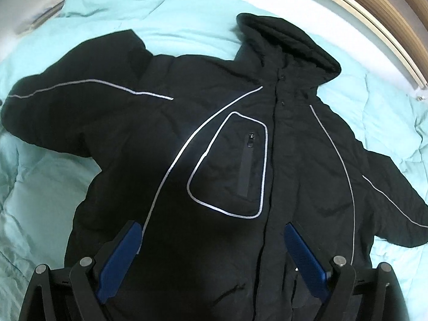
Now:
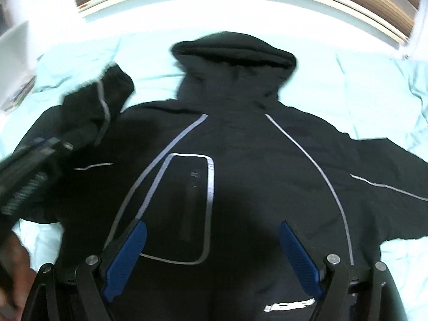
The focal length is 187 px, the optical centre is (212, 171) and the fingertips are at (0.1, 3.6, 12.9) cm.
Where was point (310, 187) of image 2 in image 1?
[334, 173]
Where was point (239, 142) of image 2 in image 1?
[287, 119]
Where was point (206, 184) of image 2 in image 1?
[262, 148]
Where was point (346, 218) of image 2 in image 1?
[355, 207]
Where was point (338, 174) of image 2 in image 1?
[353, 171]
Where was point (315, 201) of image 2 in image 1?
[337, 185]
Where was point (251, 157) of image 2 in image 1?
[296, 135]
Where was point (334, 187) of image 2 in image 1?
[350, 180]
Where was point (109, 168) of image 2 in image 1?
[170, 106]
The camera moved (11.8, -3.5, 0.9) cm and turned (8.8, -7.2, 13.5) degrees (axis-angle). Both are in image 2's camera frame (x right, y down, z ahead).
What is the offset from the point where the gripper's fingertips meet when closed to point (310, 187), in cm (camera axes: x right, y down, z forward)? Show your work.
Same point in image 1: (334, 173)
Lens distortion: too large to triangulate
Estimated depth ≈ 26.2 cm
Right of the camera ≈ 15.2 cm
Down from the camera ≈ 2.5 cm
Offset = (right, down, depth) − fingertips = (15.2, 2.5, 26.2) − (0.1, 3.6, 12.9) = (15.1, -1.1, 13.3) cm
Is that point where the fingertips would close? no
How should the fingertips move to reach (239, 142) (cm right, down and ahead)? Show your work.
Same point in image 1: (287, 119)
Lens distortion: too large to triangulate
Estimated depth ≈ 31.5 cm
Right of the camera ≈ 4.5 cm
Down from the camera ≈ -5.1 cm
Offset = (right, down, depth) − fingertips = (4.5, -5.1, 31.5) − (0.1, 3.6, 12.9) = (4.4, -8.7, 18.6) cm
Is that point where the fingertips would close? no
